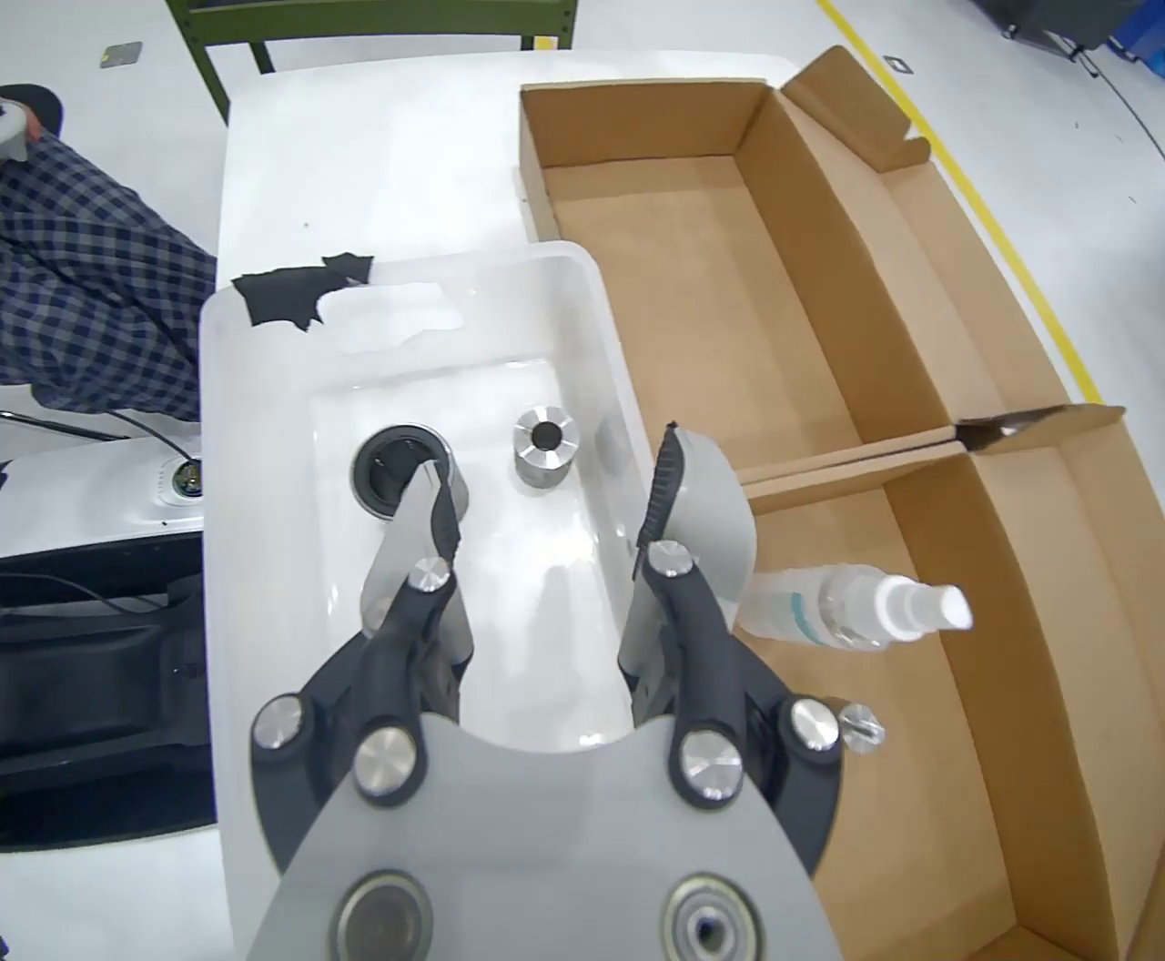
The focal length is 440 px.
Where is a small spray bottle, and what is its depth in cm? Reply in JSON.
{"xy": [846, 605], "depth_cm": 18.3}
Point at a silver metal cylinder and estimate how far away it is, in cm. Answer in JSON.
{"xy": [543, 446], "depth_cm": 24.9}
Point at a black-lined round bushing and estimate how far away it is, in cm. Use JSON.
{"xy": [402, 463], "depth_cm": 23.9}
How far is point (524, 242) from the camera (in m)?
0.35
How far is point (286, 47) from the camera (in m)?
1.22
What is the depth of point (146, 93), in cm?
113.3
